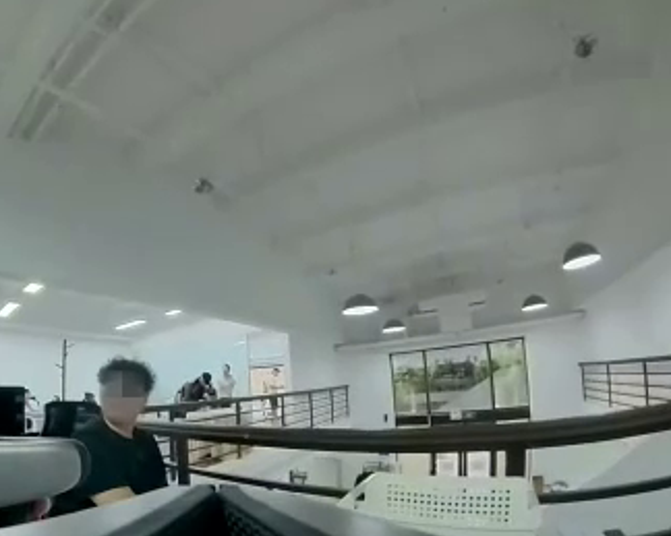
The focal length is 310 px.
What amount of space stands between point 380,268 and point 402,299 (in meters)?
1.235

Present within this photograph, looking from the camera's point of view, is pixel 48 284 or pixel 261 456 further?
pixel 261 456

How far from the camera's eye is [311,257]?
5.770m

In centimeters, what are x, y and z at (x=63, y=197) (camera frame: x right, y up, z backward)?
(-231.4, 77.3, -208.4)

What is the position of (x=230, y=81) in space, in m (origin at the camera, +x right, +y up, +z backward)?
(-0.751, 1.584, -2.394)

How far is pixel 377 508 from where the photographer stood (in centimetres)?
63.3

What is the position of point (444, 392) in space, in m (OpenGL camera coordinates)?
(2.637, -2.728, -7.085)

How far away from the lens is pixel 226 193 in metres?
3.758

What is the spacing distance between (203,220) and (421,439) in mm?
3603

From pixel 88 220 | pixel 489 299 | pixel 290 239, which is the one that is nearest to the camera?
pixel 88 220

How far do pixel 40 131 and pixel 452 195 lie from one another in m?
4.861

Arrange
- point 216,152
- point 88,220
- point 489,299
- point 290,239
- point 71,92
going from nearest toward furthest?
point 71,92, point 88,220, point 216,152, point 290,239, point 489,299

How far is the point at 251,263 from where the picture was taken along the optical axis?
4569 mm

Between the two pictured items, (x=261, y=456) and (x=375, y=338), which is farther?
(x=375, y=338)

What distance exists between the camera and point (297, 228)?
4908 millimetres

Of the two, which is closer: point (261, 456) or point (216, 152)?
point (216, 152)

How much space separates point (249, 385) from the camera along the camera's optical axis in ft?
17.954

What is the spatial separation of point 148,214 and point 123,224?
1.141 ft

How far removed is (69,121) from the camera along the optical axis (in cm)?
201.1

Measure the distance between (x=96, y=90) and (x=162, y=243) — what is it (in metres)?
1.710

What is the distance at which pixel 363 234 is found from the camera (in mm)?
5309

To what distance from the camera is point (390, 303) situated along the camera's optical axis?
727.8 centimetres

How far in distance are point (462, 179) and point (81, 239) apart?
14.834 ft
